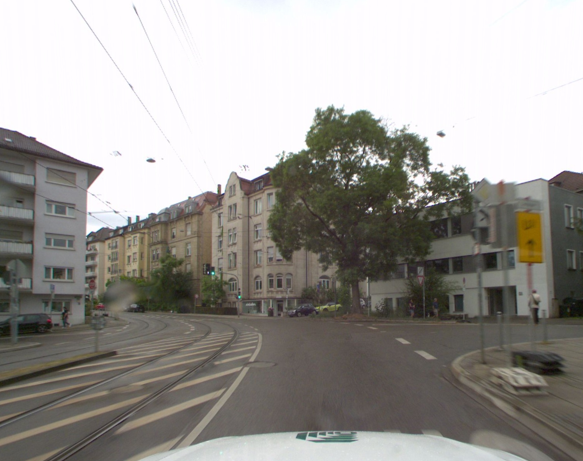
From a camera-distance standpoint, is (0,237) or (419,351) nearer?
(419,351)

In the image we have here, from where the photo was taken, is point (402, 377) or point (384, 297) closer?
point (402, 377)

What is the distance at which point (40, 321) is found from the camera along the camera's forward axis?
97.1ft

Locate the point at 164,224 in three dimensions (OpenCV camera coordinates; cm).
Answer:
(-2434, -71, 7564)

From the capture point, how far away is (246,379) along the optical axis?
6923 mm

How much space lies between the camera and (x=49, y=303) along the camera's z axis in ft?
110

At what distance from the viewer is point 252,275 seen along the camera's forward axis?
178 ft

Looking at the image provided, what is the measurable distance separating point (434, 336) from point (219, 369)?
8162mm

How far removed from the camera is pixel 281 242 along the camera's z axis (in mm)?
37261

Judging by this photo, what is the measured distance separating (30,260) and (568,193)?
143ft

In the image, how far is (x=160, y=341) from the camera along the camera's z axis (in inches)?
618

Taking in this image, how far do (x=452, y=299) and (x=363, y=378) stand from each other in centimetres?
2646

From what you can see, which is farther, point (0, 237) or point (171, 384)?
point (0, 237)

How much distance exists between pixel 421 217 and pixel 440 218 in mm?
5258

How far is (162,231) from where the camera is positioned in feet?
247

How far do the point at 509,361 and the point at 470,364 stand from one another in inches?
28.8

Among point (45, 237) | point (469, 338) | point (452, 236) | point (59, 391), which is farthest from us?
point (45, 237)

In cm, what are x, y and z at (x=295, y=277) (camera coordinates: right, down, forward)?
(65, 639, 5056)

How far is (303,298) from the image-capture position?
4979cm

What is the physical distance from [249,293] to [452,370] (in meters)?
48.9

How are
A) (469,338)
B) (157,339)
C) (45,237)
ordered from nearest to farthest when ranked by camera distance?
(469,338) → (157,339) → (45,237)

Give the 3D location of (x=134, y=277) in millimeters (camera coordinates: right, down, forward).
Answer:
(-32430, 10115, 80197)

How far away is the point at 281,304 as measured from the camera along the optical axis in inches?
2216
